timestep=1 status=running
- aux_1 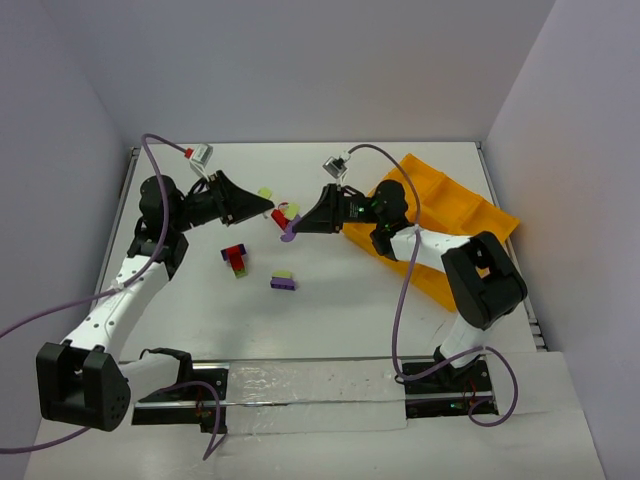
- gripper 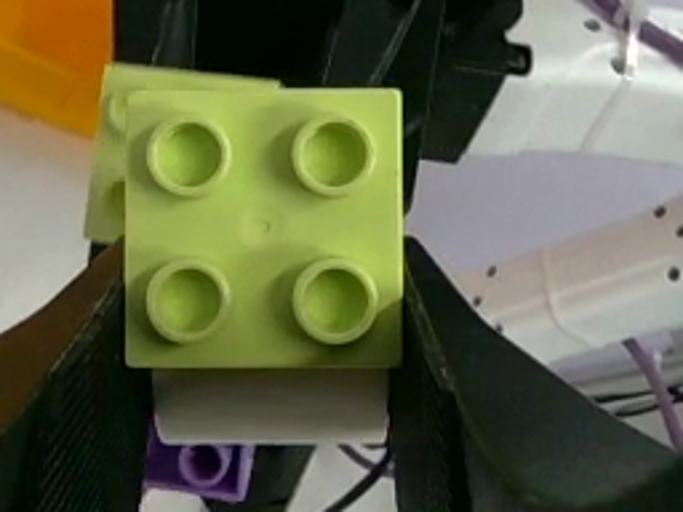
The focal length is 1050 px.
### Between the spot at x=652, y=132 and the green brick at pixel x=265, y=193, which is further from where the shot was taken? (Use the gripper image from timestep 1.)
the spot at x=652, y=132

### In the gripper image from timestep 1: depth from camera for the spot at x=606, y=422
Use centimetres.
8.8 cm

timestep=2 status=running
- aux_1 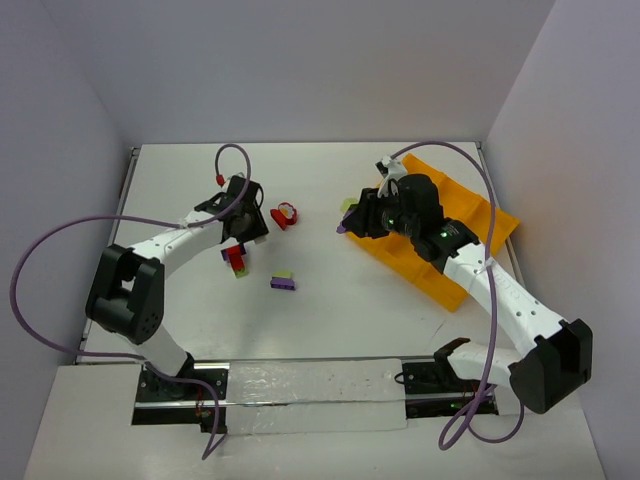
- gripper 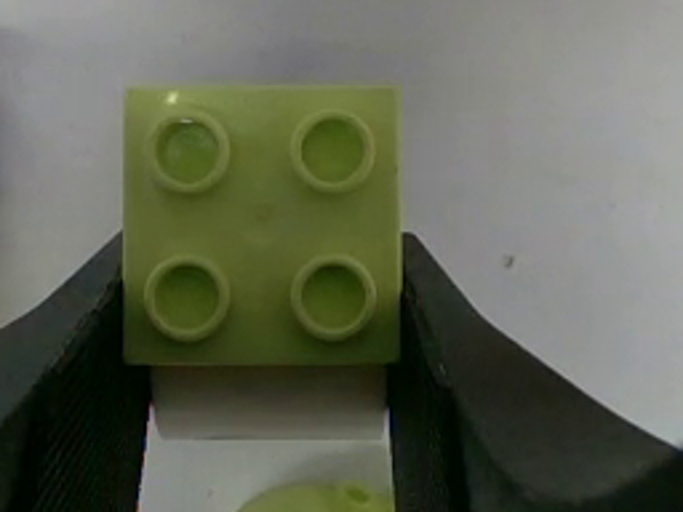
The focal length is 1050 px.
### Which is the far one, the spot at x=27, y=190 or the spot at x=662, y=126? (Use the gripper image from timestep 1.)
the spot at x=27, y=190

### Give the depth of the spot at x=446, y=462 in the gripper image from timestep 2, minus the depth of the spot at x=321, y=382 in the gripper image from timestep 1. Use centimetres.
-4.2 cm

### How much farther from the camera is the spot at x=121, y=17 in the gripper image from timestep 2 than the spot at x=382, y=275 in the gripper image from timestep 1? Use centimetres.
7.7 cm

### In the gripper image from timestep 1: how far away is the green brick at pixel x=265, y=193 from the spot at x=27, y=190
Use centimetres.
46.7 cm

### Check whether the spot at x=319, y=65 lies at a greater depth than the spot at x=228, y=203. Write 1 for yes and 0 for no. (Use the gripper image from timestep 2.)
1

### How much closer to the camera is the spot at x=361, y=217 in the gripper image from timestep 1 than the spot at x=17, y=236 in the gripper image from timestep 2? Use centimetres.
9.1 cm

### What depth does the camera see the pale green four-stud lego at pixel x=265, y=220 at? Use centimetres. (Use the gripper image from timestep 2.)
11.8 cm

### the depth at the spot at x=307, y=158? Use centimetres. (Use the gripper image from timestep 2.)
11.7 cm

